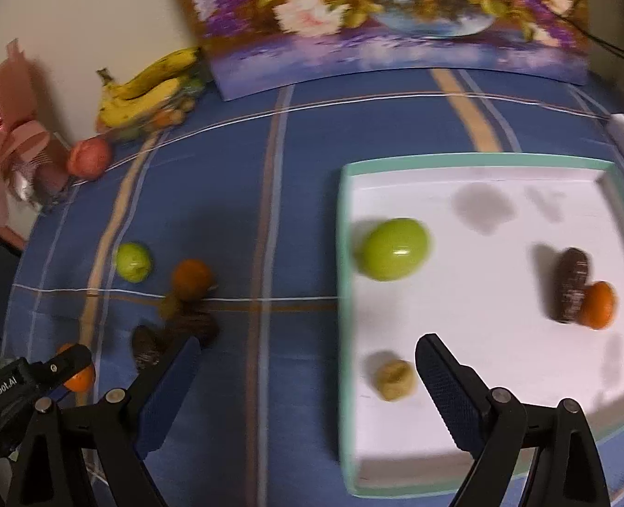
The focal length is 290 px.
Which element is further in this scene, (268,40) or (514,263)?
(268,40)

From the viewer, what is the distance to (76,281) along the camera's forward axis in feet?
0.938

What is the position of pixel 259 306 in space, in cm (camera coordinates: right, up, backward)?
(-4.0, -4.1, -21.4)

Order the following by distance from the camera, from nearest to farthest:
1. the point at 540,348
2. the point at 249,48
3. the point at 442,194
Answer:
the point at 540,348
the point at 442,194
the point at 249,48

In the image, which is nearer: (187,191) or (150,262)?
(150,262)

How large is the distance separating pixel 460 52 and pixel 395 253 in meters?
0.317

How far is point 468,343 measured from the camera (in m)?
0.163

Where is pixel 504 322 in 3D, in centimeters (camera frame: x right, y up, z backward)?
(13.5, -4.7, -16.1)

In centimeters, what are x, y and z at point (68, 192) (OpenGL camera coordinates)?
(-49.3, 12.7, -40.9)

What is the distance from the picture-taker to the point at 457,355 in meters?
0.162

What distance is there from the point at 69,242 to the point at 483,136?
57.5cm

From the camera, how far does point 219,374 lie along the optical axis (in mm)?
196

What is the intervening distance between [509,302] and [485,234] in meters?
0.056

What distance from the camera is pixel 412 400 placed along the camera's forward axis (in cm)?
15.7

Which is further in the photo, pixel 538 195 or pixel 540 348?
pixel 538 195

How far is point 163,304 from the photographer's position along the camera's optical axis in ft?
0.701

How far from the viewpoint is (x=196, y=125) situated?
0.350 metres

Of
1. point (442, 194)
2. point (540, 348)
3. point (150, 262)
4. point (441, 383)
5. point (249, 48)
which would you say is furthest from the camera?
point (249, 48)

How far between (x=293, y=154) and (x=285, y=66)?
0.518 feet

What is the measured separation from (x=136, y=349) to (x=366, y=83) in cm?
37.7

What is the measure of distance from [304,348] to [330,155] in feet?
0.573

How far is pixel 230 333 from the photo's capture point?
209mm

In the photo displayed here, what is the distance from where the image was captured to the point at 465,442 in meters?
0.062
